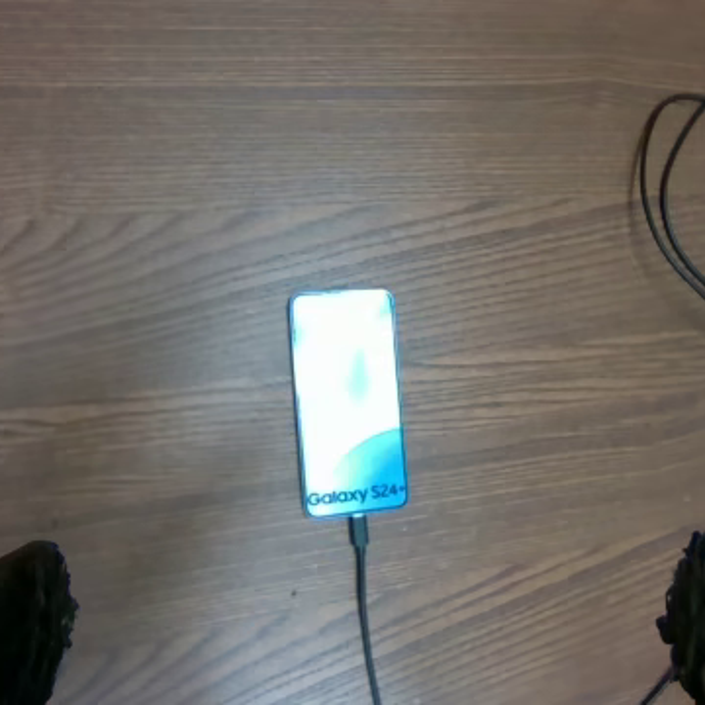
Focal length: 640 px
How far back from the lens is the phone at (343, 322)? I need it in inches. 17.9 in
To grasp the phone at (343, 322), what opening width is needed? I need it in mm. 73 mm
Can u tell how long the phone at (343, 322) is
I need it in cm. 15.9 cm
